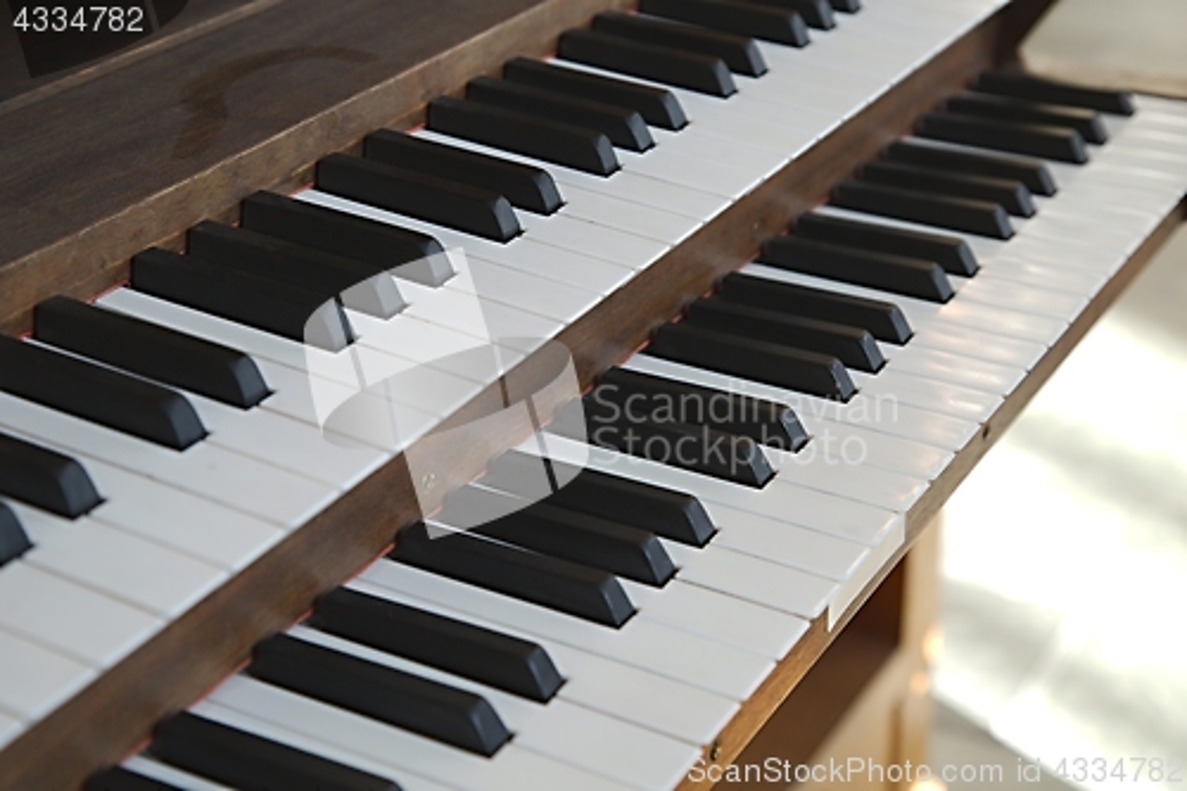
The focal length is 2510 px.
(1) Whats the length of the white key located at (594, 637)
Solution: 0.130 metres
